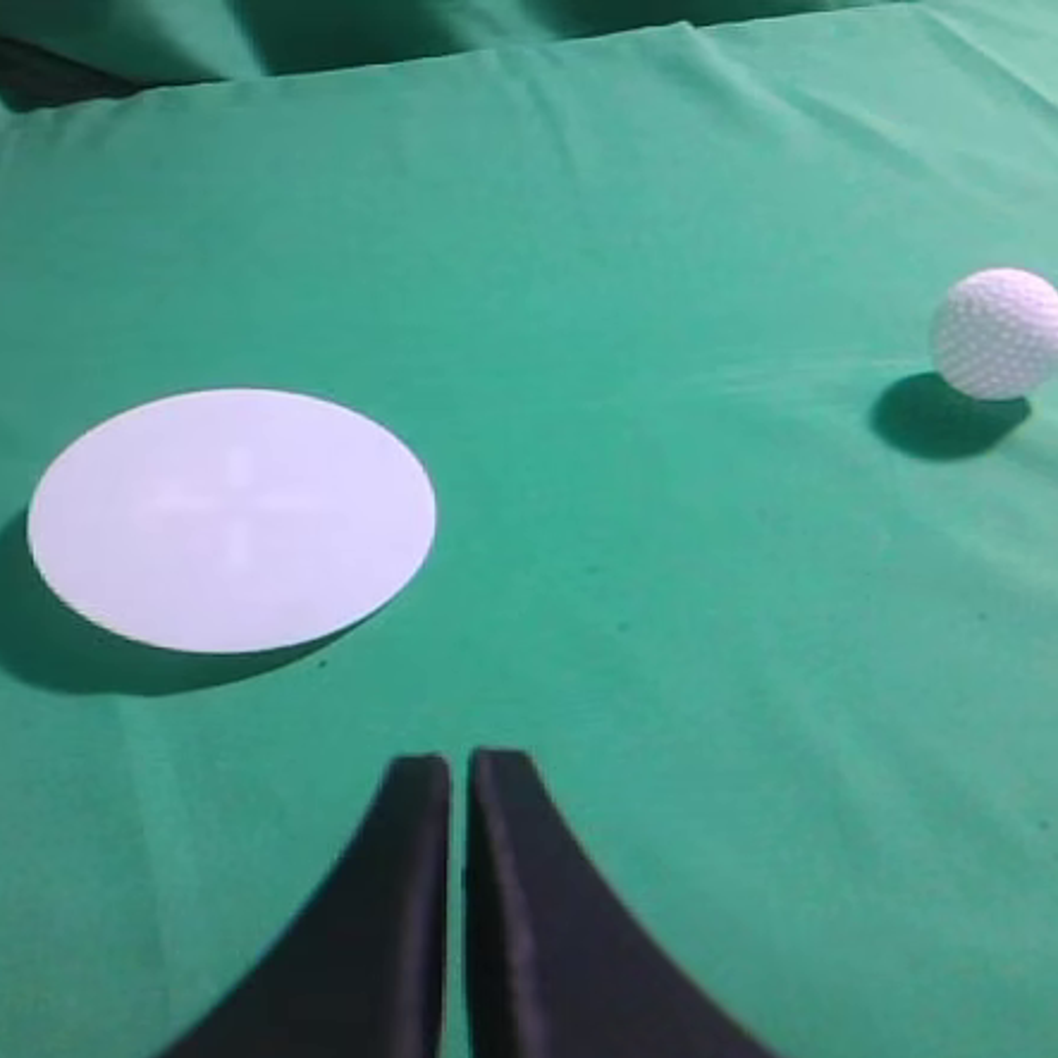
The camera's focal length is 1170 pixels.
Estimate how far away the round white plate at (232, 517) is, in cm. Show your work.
Real size ~ 12.0 cm
Opposite edges: (27, 521), (435, 521)
Size in the image = 435 - 27 = 408 px
Depth = focal length * real size / size in the image = 1170 * 12.0 / 408 = 34.4 cm
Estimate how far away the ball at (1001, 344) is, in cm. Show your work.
Real size ~ 4.0 cm
Opposite edges: (1001, 268), (1001, 402)
Size in the image = 402 - 268 = 134 px
Depth = focal length * real size / size in the image = 1170 * 4.0 / 134 = 34.9 cm
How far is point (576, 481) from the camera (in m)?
0.363
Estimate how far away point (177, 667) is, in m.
0.315
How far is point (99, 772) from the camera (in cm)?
28.9
